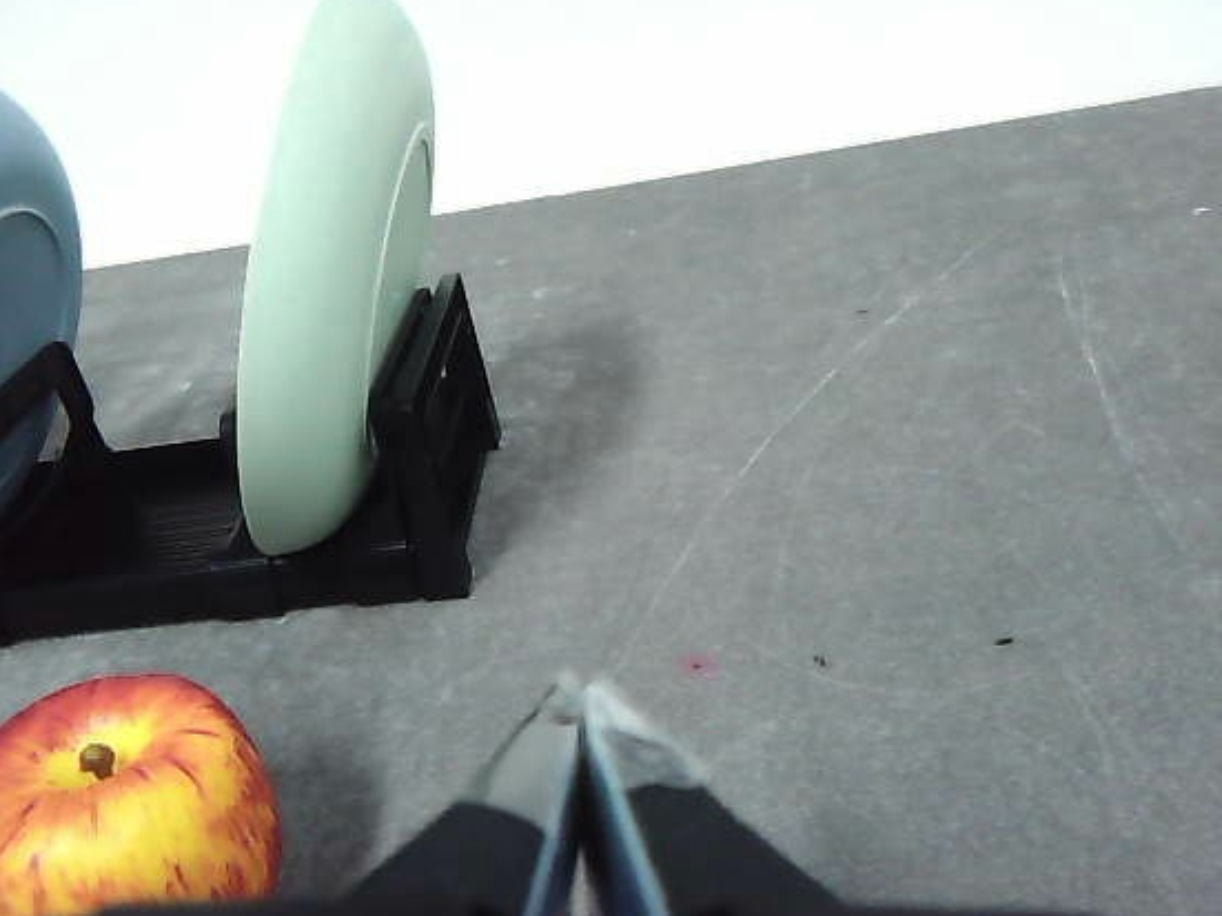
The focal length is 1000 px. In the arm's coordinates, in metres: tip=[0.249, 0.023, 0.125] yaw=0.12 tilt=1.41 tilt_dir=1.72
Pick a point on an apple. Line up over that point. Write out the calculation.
Apple: pixel (111, 832)
Going straight down, the gripper lands: below the image
Offset right in the image: about -0.106 m
Offset up in the image: about 0.045 m
Image right, in the arm's axes = (cos(yaw), sin(yaw)) = (cos(0.12), sin(0.12)) = (0.993, 0.120)
Image up, in the arm's axes = (-sin(yaw), cos(yaw)) = (-0.120, 0.993)
Move = offset right * image right + offset up * image up = -0.106 * (0.993, 0.120) + 0.045 * (-0.120, 0.993) = (-0.111, 0.032) m
Goal = tip + move = (0.249, 0.023) + (-0.111, 0.032) = (0.138, 0.055) m
Length of the move = sqrt((-0.111)^2 + 0.032^2) = 0.116 m
Lined up already (within 0.02 m)? 0.116 >= 0.02, so no
